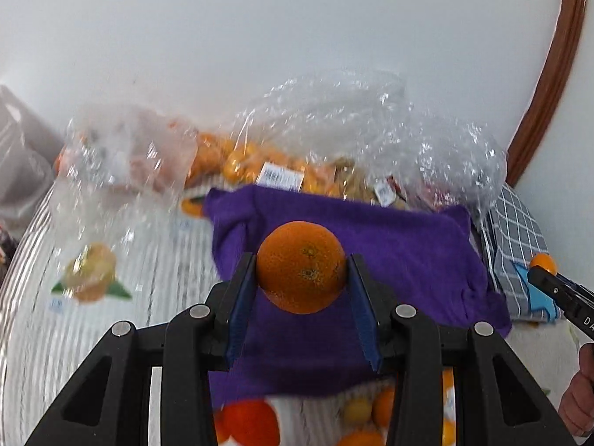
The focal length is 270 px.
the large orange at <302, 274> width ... 3.8cm
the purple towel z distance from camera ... 34.5cm
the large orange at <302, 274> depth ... 10.3cm
